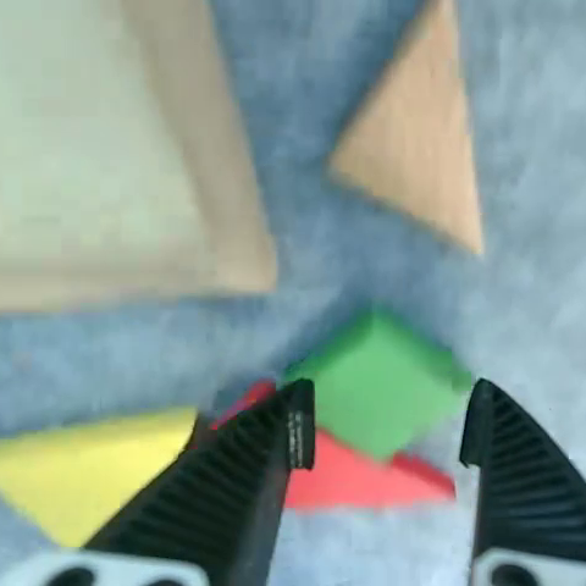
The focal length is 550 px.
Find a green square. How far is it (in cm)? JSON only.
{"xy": [371, 372], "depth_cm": 12.6}
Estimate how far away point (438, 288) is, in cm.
12.0
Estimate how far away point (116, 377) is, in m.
0.139
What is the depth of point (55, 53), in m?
0.089
